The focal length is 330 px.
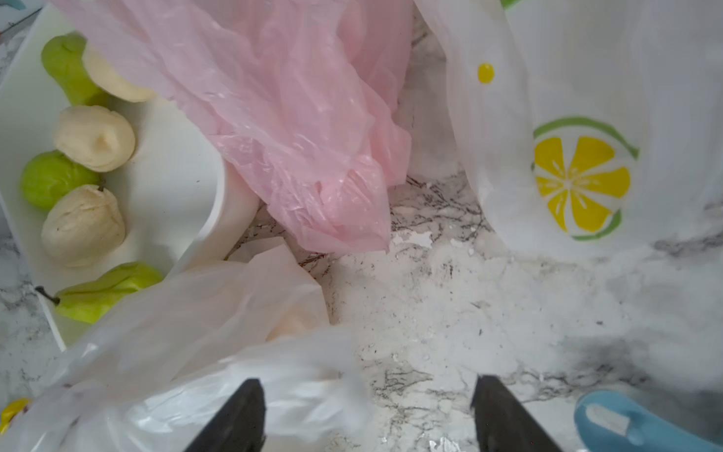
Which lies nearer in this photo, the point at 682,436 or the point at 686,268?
the point at 682,436

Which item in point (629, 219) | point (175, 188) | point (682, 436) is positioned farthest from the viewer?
point (175, 188)

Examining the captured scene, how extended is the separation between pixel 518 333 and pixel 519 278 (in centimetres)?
3.7

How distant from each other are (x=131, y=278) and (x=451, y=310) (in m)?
0.30

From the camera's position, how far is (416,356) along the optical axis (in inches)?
10.66

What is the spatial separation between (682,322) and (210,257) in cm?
34.4

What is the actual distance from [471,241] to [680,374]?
0.15 m

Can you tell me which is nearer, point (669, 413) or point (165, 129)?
point (669, 413)

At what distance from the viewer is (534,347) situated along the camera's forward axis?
24.5 cm

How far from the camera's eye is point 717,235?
0.681ft

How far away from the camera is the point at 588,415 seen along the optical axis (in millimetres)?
230

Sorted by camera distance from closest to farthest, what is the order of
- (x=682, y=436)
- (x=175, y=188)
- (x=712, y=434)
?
(x=682, y=436)
(x=712, y=434)
(x=175, y=188)

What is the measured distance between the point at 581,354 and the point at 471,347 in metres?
0.07

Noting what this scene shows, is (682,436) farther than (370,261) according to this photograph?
No

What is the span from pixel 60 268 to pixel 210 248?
225mm

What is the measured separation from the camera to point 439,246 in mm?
268

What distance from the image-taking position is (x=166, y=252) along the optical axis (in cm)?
37.2

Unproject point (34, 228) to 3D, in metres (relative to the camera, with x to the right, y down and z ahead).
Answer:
(-0.374, 0.002, 0.377)

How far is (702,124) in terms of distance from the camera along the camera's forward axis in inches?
5.51

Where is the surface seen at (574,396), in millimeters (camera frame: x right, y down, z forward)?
(148, 110, 235)

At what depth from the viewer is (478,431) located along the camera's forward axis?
97 millimetres

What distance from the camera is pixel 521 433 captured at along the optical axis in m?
0.07

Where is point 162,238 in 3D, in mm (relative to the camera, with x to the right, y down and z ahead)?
(-227, 12, 376)
